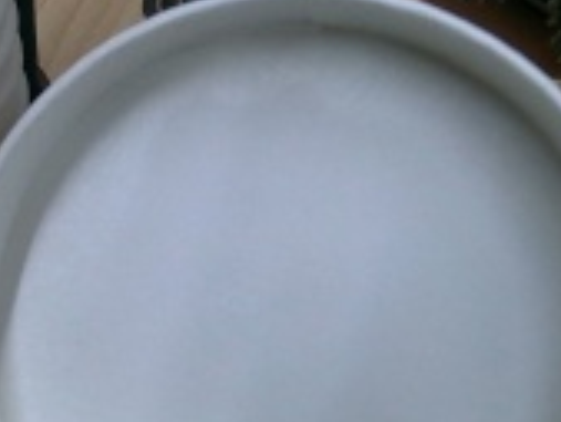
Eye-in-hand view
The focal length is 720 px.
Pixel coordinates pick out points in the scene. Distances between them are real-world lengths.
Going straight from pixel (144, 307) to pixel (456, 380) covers 3.0 cm.
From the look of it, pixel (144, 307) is 6.7 cm from the camera.
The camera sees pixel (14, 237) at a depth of 6.6 cm.
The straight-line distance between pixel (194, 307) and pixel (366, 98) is 2.5 cm.
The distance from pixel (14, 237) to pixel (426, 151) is 3.9 cm.
